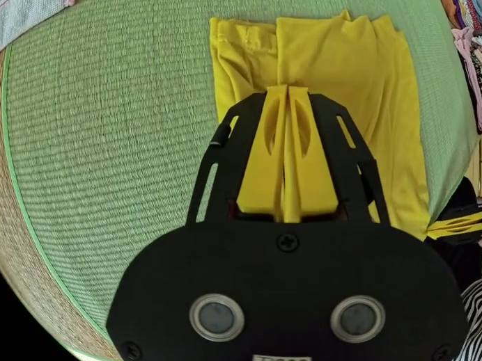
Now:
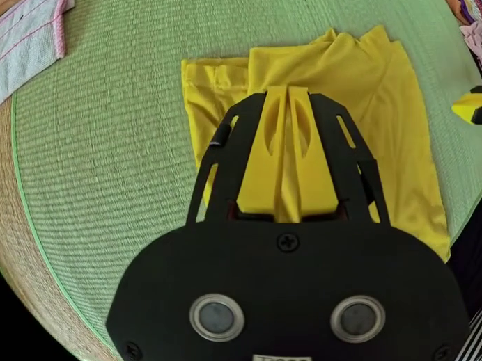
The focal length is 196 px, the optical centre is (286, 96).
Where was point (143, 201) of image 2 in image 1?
[157, 162]
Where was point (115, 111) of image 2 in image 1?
[132, 64]
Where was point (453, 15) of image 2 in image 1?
[446, 17]
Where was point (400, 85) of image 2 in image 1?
[399, 71]
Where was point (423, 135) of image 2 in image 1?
[414, 119]
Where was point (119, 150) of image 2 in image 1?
[133, 106]
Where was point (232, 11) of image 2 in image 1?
out of view
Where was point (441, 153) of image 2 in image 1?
[427, 138]
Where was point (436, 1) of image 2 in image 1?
[433, 1]
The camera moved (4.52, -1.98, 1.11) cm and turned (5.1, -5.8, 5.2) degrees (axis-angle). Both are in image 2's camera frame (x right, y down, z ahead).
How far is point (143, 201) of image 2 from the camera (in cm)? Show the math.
In image 1: (157, 162)
Lens distortion: too large to triangulate
Estimated depth ≈ 14.8 cm
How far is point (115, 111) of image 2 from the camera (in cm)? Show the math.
In image 1: (132, 64)
Lens distortion: too large to triangulate
Estimated depth ≈ 16.0 cm
